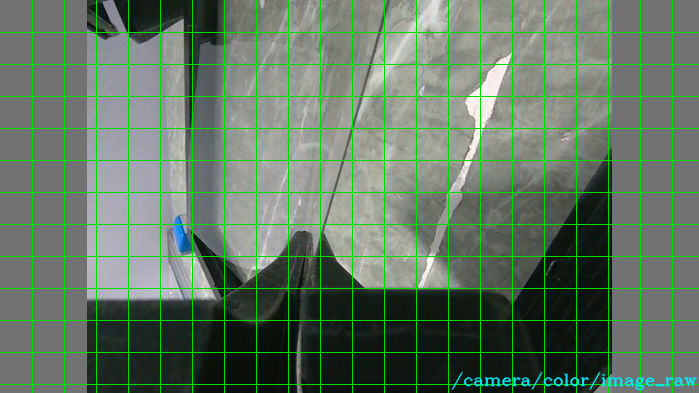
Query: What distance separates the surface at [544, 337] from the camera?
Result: About 3.9 inches.
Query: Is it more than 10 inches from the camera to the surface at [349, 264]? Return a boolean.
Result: False
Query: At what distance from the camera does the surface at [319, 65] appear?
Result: About 7.4 inches.
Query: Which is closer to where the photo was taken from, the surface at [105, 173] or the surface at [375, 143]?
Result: The surface at [375, 143].
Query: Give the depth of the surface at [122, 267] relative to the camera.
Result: About 25.1 inches.
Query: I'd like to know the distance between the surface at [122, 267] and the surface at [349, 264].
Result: About 24.6 inches.
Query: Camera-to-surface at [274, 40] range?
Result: About 8.8 inches.
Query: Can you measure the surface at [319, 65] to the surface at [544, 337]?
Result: About 6.1 inches.
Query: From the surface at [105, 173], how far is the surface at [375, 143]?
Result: About 21.6 inches.
